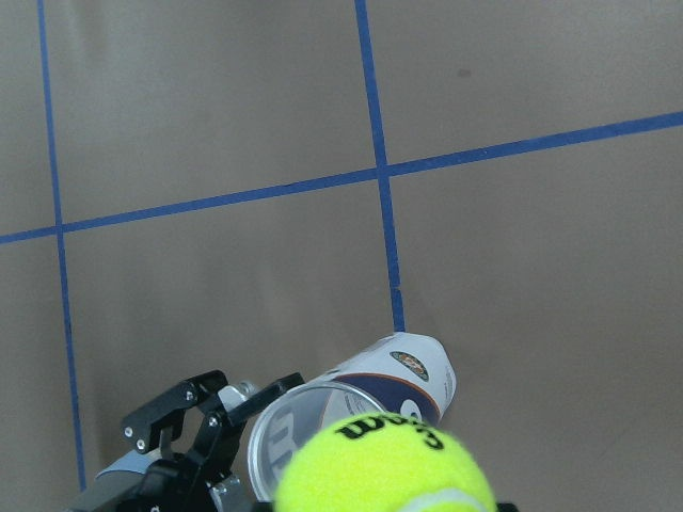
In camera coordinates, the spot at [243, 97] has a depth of 0.486 metres.
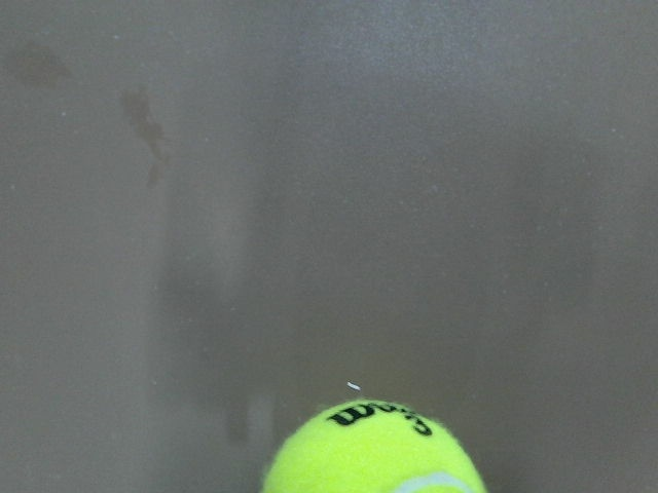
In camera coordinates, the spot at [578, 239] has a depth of 0.178 metres.
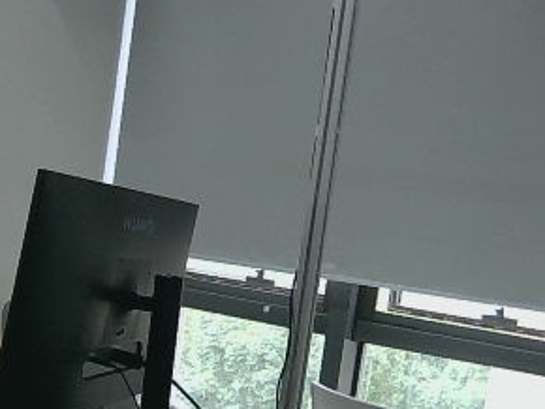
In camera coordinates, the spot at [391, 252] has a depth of 2.676 metres.
